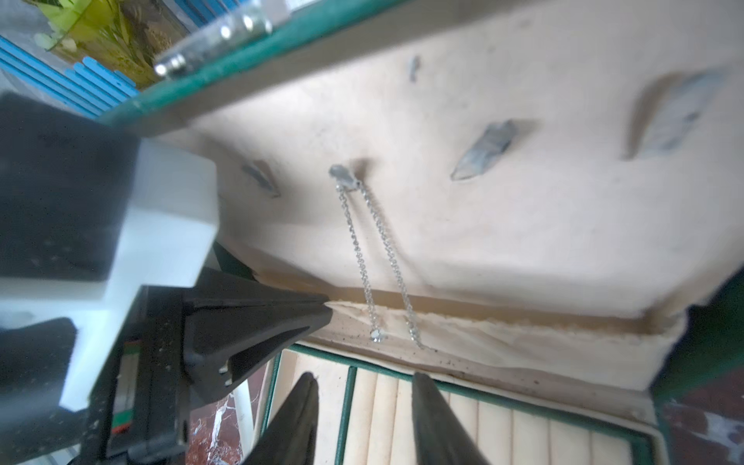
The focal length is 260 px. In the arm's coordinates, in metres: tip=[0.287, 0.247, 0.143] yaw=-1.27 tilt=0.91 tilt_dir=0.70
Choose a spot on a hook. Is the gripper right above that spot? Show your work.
Hook: at (341, 174)
Going straight down, the gripper lands at: (422, 364)
Gap right in the image ~ 0.005 m, after correcting for the viewing angle (in raw pixels, the point is left of the landing spot)
Gap up in the image ~ 0.064 m
Image right, in the arm's axes = (cos(yaw), sin(yaw)) = (cos(-1.27), sin(-1.27)) = (0.296, -0.955)
Image up, in the arm's axes = (-sin(yaw), cos(yaw)) = (0.955, 0.296)
Move = gap right * image right + gap up * image up = 0.005 * (0.296, -0.955) + 0.064 * (0.955, 0.296) = (0.063, 0.014) m
New position = tip + move = (0.287, 0.247) + (0.063, 0.014) = (0.350, 0.261) m
Length of the move = sqrt(0.063**2 + 0.014**2) = 0.065 m
Lined up (within 0.02 m)? 0.065 >= 0.02, so no
